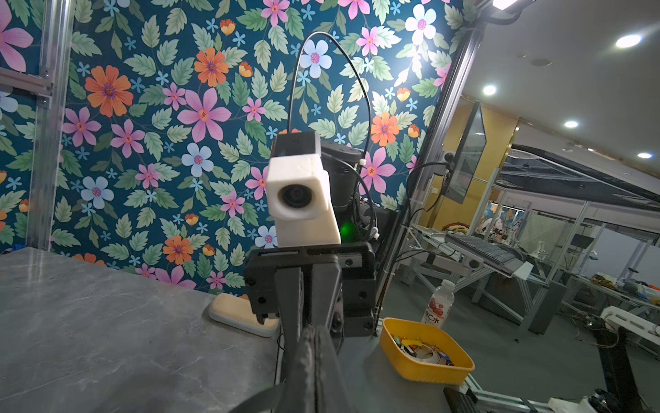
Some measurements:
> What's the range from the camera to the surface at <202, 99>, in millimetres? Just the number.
634
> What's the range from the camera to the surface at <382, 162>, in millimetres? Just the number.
692
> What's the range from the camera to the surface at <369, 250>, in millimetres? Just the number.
180
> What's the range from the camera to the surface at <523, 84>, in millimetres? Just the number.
2575
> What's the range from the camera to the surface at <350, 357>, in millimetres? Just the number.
605
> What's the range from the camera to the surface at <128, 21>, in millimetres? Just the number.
589
